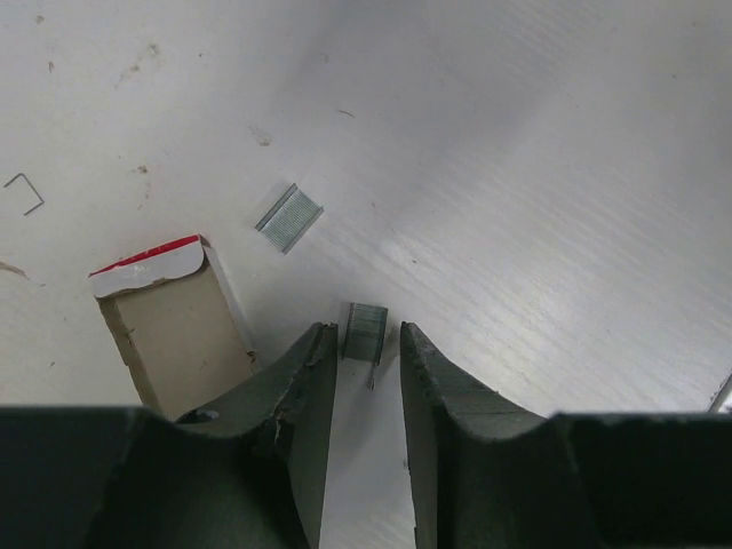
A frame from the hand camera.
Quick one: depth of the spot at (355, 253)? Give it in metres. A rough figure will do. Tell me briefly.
Seen from the camera, the spot at (355, 253) lies at a depth of 0.16m.

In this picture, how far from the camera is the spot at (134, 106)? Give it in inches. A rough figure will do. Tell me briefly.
The spot at (134, 106) lies at roughly 6in from the camera.

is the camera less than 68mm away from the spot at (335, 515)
no

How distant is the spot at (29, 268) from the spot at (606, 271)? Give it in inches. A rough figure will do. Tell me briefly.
The spot at (606, 271) and the spot at (29, 268) sit about 8in from each other.

